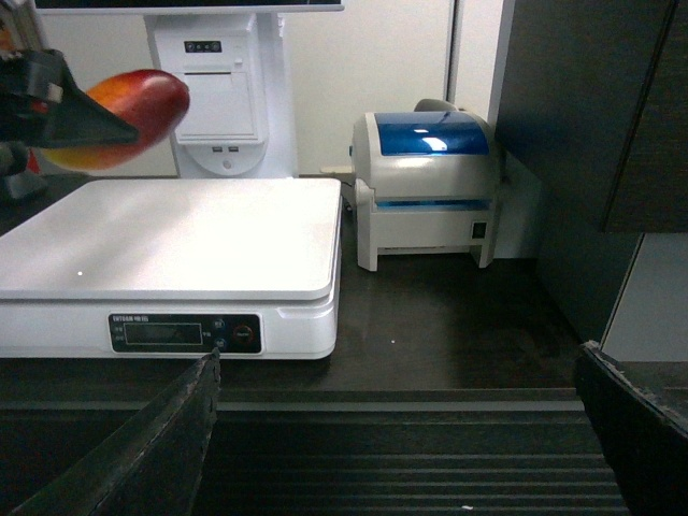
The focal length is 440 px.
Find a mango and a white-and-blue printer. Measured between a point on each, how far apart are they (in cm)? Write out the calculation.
Mango: pixel (148, 99), depth ≈ 33.3 cm
White-and-blue printer: pixel (426, 166), depth ≈ 48.9 cm
Offset in the image plane ≈ 24.0 cm
Depth offset = 48.9 - 33.3 = 15.6 cm
Distance = √(offset in the image plane² + depth offset²) = √(24.0² + 15.6²) = 28.6 cm
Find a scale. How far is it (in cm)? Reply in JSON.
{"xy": [134, 268], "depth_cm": 39.0}
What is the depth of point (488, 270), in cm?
55.7
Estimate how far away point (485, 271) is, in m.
0.555
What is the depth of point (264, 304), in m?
0.366
